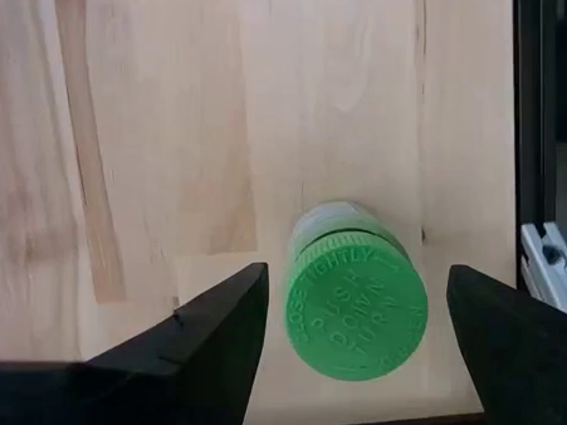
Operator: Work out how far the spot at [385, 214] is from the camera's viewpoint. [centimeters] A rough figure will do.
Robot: 22 centimeters
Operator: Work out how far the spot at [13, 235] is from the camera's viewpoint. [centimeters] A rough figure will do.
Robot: 24 centimeters
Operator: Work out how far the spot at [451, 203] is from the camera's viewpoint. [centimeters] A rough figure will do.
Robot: 22 centimeters
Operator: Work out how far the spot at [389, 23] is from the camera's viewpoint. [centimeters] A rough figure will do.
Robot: 21 centimeters
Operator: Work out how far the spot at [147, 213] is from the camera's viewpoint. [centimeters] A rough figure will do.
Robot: 23 centimeters
